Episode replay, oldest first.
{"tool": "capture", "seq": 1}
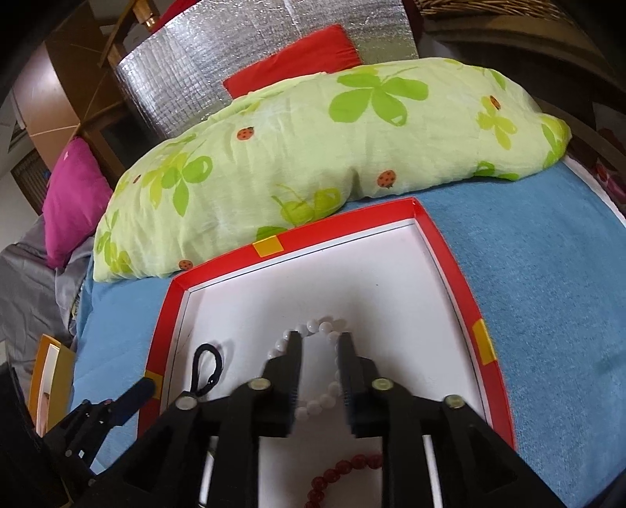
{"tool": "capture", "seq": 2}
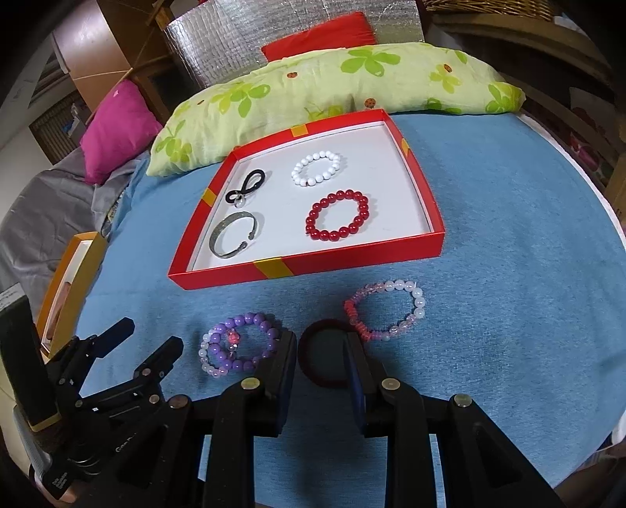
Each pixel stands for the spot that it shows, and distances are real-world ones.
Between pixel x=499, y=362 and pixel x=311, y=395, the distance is five inches.
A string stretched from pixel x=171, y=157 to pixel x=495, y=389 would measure twenty-five inches.
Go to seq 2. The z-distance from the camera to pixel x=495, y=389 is five inches.
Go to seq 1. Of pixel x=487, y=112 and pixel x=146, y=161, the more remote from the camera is pixel x=146, y=161.
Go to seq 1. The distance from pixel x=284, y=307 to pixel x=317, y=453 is five inches.
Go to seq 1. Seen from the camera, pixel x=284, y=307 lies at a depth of eight inches.
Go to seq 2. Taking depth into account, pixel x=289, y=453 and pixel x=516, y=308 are eight inches apart.
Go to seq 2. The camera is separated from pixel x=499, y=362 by five inches.
